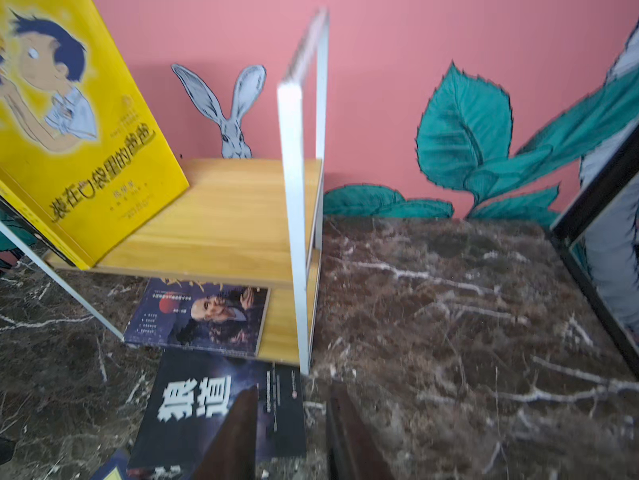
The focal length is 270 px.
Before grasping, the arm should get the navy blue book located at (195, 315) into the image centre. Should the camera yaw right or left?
left
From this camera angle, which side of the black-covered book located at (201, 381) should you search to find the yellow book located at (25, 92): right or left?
left
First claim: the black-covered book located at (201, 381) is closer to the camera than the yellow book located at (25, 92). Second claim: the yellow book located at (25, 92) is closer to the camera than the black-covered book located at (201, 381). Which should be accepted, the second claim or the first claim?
the second claim
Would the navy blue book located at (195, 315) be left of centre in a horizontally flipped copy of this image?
no
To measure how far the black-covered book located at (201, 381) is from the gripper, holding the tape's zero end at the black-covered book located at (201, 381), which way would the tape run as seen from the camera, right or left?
right
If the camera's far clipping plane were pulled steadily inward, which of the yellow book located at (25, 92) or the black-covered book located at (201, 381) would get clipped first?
the black-covered book
